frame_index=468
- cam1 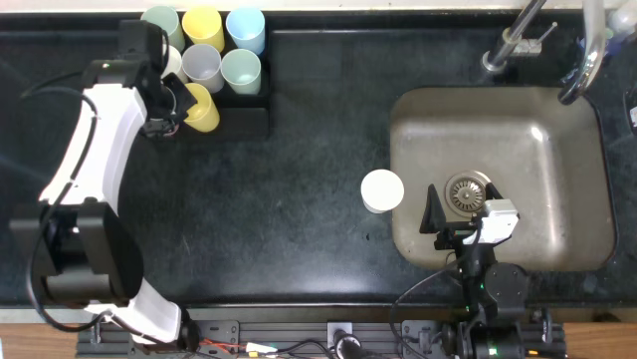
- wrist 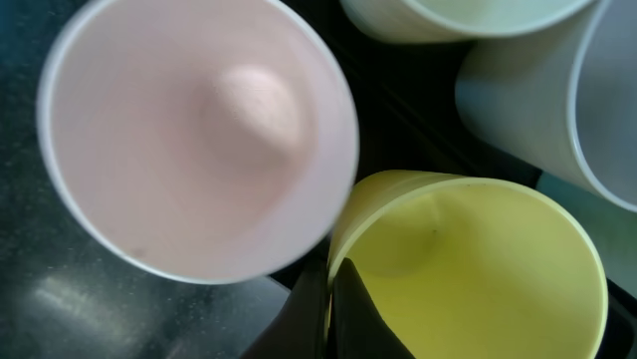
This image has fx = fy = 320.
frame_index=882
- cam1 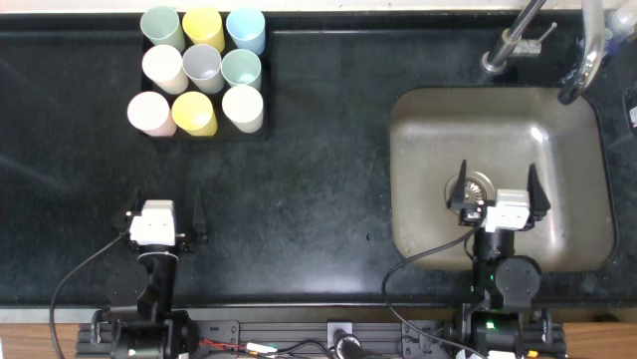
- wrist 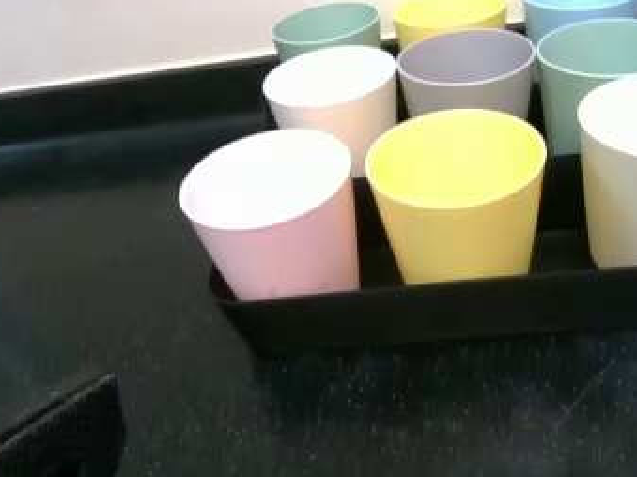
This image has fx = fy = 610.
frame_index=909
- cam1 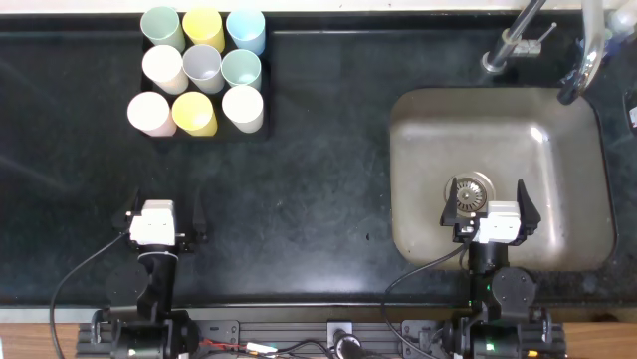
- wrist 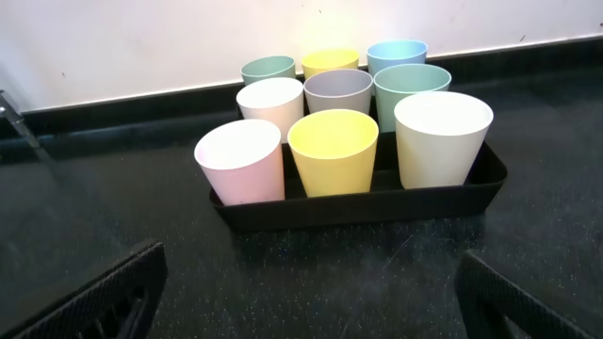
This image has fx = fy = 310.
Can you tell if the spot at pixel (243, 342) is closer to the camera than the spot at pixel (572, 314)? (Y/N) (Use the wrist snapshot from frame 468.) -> N
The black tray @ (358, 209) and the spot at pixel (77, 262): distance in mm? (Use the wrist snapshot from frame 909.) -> 285 mm
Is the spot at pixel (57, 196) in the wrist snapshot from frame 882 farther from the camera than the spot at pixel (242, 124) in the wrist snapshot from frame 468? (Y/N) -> Y
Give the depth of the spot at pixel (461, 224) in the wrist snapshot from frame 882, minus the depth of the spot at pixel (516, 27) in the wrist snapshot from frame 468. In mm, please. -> 162 mm
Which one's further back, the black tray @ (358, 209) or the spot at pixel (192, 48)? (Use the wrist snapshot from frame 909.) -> the spot at pixel (192, 48)
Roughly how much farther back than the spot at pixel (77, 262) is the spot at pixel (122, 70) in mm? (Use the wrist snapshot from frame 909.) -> 231 mm
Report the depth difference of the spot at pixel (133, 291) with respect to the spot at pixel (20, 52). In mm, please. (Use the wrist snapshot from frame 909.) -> -442 mm
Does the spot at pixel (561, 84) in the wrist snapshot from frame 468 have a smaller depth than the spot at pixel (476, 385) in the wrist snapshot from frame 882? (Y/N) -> Y
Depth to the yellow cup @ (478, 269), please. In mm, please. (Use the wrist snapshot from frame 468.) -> 137 mm
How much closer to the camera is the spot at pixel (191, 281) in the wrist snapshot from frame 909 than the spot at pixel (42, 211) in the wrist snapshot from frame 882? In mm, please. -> 214 mm
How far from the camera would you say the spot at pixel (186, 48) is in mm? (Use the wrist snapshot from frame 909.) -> 512 mm
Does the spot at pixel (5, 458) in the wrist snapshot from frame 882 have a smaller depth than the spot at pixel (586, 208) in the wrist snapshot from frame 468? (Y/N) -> Y
